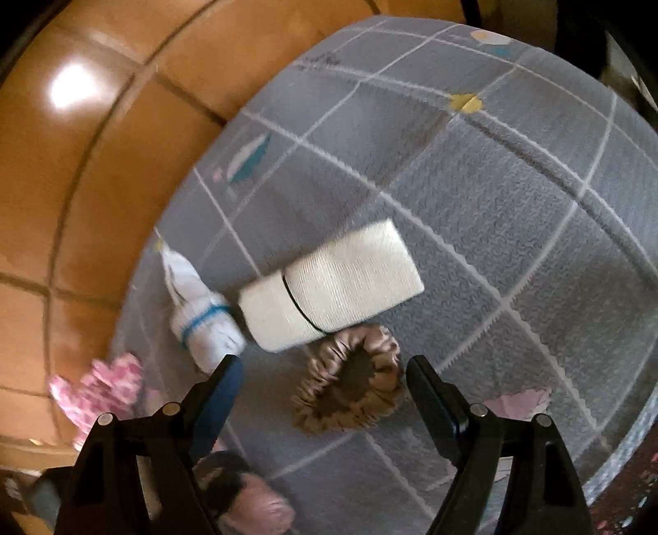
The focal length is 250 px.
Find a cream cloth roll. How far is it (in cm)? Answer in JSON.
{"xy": [362, 273], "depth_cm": 12.0}
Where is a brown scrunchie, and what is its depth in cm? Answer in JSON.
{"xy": [337, 400], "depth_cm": 14.2}
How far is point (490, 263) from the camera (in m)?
0.12
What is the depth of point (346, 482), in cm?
12.6
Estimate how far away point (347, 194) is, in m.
0.17
